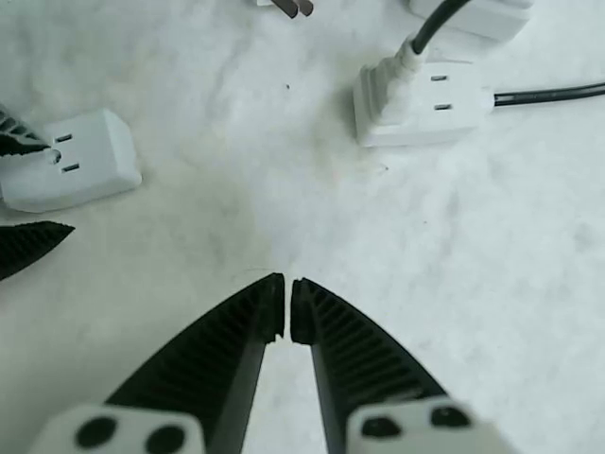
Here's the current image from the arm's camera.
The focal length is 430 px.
depth of the plugged socket near (x=430, y=99)
(in centimeters) Round it. Just the number. 18
How far into the scene is pixel (x=88, y=283), counting from the camera? (in centimeters) Round it. Just the number. 18
How far is pixel (x=58, y=402) from where the picture was taken? (in centimeters) Round it. Just the number. 17
Looking at this photo, what's the depth of pixel (x=111, y=207)? (in centimeters) Round it. Just the number. 18
How far does the camera sit from pixel (x=572, y=245)? (in centimeters) Round it. Just the number. 18
Please estimate how far pixel (x=111, y=207) lies from the plugged socket near (x=430, y=99). (in centimeters) Round it. Just the number. 14
